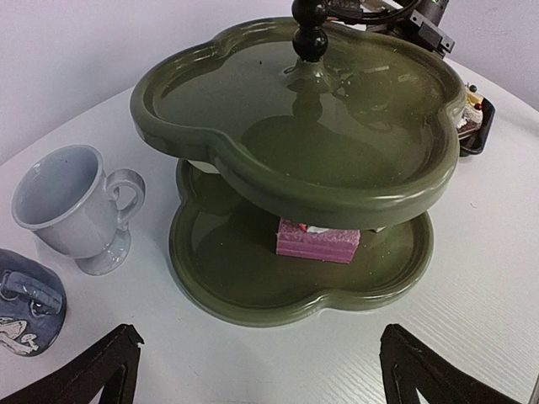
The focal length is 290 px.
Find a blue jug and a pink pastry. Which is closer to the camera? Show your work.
Blue jug: at (25, 303), depth ≈ 16.1 cm
Pink pastry: at (318, 240), depth ≈ 21.9 cm
Depths: 16.1 < 21.9
Closer to the camera: blue jug
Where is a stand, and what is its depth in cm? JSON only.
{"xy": [295, 126], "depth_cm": 16.0}
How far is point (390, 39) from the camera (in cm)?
21.1
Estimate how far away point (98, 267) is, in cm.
23.2
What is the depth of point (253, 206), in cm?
27.8
